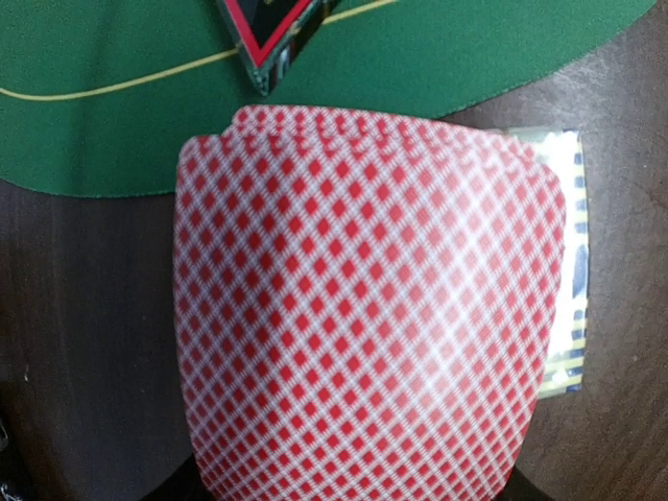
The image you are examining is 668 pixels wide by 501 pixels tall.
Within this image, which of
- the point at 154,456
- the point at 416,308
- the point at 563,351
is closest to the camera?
the point at 416,308

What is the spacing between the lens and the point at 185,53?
84mm

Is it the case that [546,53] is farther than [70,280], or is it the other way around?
[70,280]

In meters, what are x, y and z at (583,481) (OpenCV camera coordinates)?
(0.098, 0.090, 0.100)

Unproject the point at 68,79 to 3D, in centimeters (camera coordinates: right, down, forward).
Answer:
(-10.0, -6.6, 8.9)

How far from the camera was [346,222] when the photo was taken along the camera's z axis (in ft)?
0.160

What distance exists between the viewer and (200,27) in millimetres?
82

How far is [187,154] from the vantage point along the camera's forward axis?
0.052 meters

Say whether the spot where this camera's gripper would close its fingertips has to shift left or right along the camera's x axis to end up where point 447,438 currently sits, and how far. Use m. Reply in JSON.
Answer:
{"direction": "right", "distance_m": 0.016}

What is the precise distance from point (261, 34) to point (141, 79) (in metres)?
0.045

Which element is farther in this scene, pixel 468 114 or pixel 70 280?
pixel 70 280

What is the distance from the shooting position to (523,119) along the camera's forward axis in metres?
0.081

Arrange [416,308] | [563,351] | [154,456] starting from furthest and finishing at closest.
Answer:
[154,456]
[563,351]
[416,308]

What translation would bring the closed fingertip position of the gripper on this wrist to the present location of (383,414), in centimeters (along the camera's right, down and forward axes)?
(0.5, -2.9, -4.2)

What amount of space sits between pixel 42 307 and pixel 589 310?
20.5 cm

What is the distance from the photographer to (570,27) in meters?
0.071

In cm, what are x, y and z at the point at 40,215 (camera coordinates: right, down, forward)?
(-12.1, -1.8, 10.3)

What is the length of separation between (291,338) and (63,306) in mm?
121

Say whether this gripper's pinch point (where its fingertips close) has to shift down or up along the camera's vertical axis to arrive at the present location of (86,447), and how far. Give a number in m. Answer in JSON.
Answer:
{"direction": "down", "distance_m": 0.040}

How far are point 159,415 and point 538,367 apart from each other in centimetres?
12.7

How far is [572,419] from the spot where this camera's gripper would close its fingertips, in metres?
0.078

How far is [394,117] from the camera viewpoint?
6.3 centimetres

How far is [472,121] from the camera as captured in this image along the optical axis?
0.082 metres

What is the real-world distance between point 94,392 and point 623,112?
0.218 metres

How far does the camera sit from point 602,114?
3.02 inches

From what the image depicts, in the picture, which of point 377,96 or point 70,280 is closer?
point 377,96
